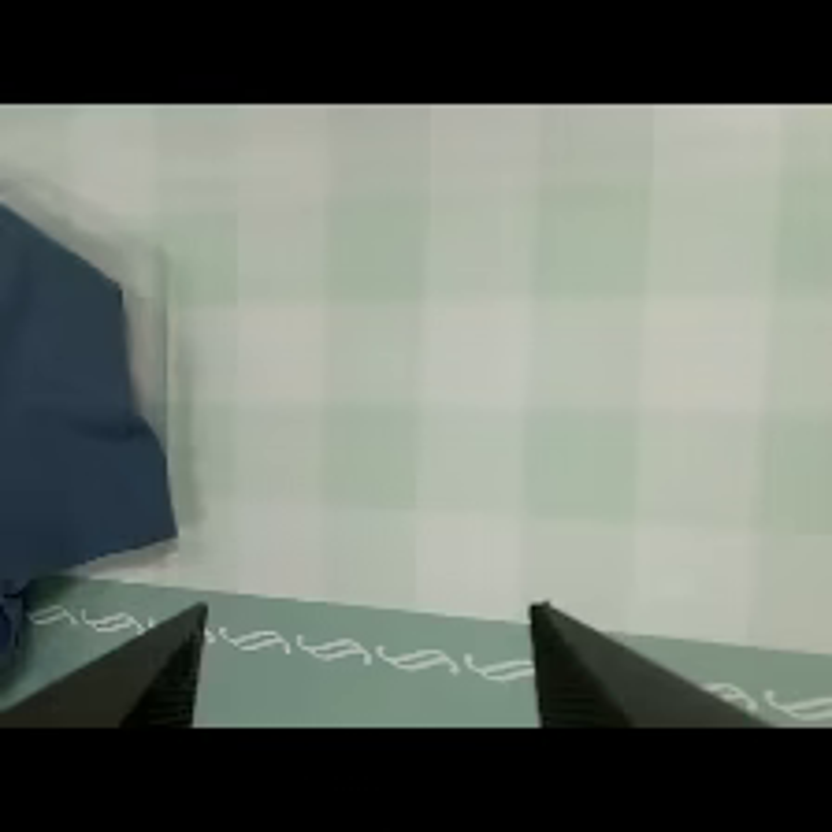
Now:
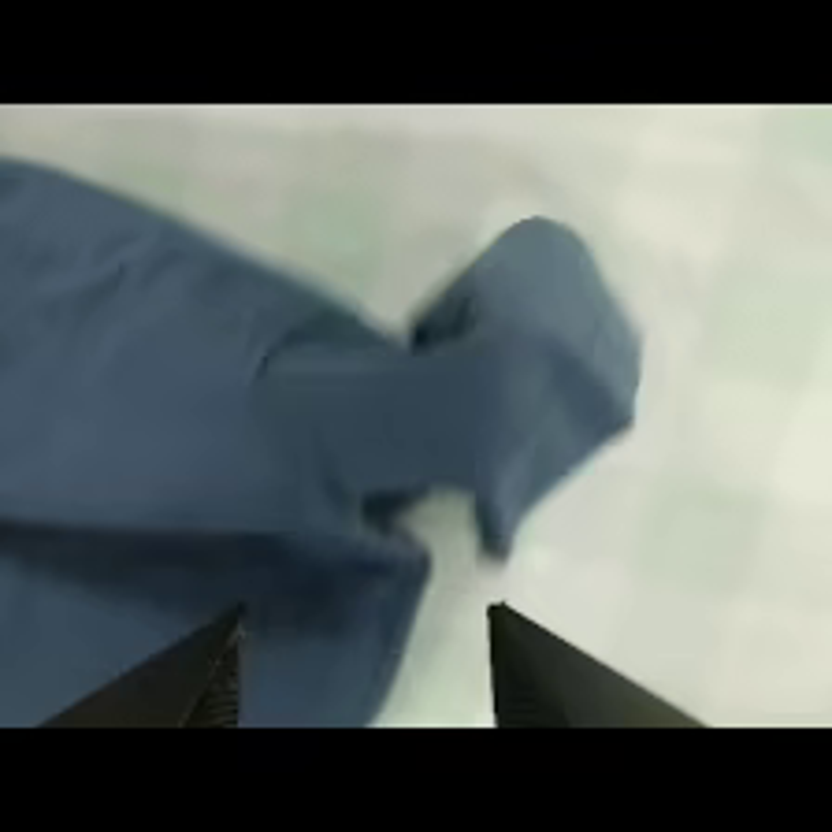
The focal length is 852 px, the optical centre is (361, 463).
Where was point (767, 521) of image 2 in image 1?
[646, 198]
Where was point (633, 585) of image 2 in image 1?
[529, 300]
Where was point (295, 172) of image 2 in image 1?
out of view
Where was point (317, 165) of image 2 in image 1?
out of view
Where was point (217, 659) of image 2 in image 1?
on the gripper
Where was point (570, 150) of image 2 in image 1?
out of view
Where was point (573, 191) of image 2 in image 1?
out of view
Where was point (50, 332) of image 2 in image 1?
out of view
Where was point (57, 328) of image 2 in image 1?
out of view
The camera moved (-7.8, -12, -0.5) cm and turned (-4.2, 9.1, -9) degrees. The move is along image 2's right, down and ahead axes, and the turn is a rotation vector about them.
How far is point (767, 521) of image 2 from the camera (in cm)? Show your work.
Same point in image 1: (646, 198)
Lens distortion: small
Corrected for the turn = (646, 198) rotated by (4.2, -9.1, 9) degrees = (549, 178)
Disparity in y = 178 - 521 = -343 px
Pixels from centre = 178 - 463 = -285 px
Depth = (focal length × move down - pixels from centre × move ahead) / disparity = (852 × (-12) - (-285) × (-0.5)) / (-343) = (-10224 - 142.5) / (-343) = -10366.5 / (-343) = 30.2 cm
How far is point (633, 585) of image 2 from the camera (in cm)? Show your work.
Same point in image 1: (529, 300)
Lens distortion: small
Corrected for the turn = (529, 300) rotated by (4.2, -9.1, 9) degrees = (422, 256)
Disparity in y = 256 - 585 = -329 px
Pixels from centre = 256 - 463 = -207 px
Depth = (focal length × move down - pixels from centre × move ahead) / disparity = (852 × (-12) - (-207) × (-0.5)) / (-329) = (-10224 - 103.5) / (-329) = -10327.5 / (-329) = 31.4 cm
